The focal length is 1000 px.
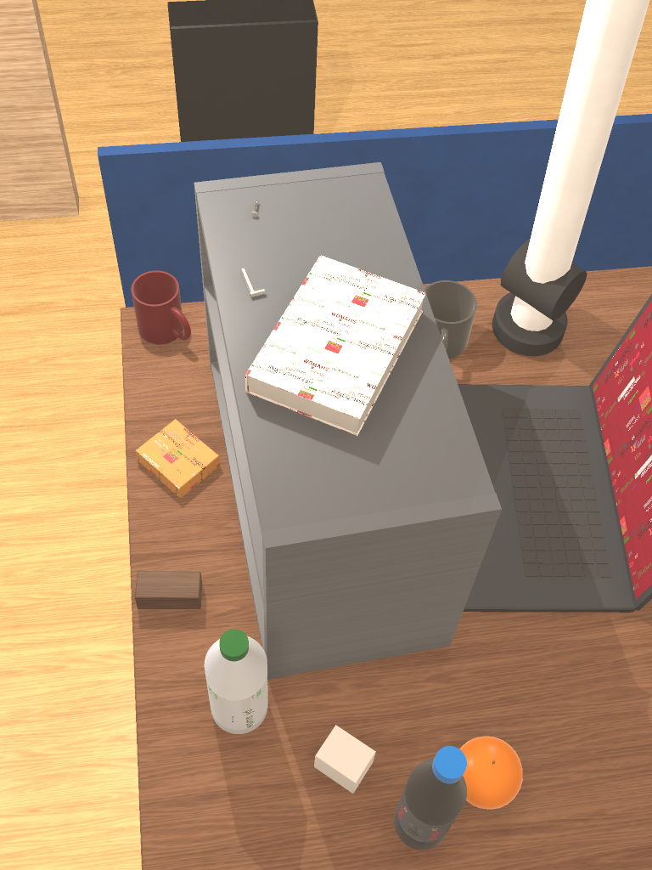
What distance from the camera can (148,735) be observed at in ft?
3.810

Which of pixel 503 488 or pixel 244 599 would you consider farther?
pixel 503 488

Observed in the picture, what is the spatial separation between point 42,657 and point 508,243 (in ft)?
4.199

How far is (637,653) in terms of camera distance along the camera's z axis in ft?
4.078

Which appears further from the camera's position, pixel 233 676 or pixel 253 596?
pixel 253 596

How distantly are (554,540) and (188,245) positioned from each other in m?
0.785

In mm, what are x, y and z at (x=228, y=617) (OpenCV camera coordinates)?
(-121, 226, 1247)

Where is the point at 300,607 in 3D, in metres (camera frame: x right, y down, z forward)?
(-0.026, 0.180, 1.049)

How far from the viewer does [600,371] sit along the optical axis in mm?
1426

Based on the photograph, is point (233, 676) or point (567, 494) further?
point (567, 494)

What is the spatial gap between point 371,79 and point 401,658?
2492mm

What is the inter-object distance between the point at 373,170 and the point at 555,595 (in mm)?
575

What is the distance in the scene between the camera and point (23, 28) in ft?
7.747

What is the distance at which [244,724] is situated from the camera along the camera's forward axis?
114.0 centimetres

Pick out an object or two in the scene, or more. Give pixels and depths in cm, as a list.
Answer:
- laptop (570,487): 135.9 cm
- box (177,458): 134.2 cm

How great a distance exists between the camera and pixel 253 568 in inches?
49.83

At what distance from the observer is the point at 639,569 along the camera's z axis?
125.9cm

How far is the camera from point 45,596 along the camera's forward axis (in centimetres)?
221.1
